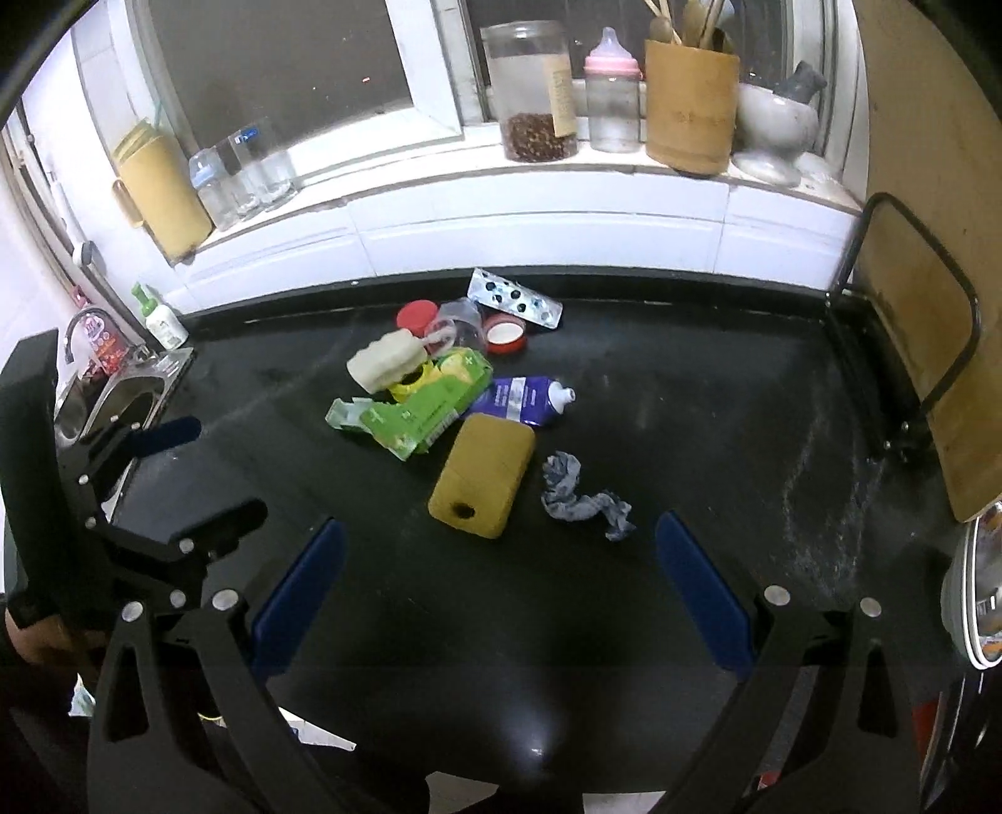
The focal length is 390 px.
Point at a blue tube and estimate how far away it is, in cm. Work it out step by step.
Position in the image: (527, 399)
Edges: (486, 390), (565, 407)
Size in pixels = √((565 − 486)² + (407 − 390)²) = 81 px
Actual size ≈ 8.1 cm
Distance from the camera = focal length × actual size / size in pixels = 390 × 8.1 / 81 = 39.0 cm
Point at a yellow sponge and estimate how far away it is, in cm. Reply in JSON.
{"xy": [483, 473], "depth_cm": 31.7}
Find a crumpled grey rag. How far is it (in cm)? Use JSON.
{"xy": [571, 508], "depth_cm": 28.7}
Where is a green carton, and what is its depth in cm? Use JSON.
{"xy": [426, 407], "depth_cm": 34.7}
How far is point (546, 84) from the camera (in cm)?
27.1
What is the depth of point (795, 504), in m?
0.277
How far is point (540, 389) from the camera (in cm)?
37.7
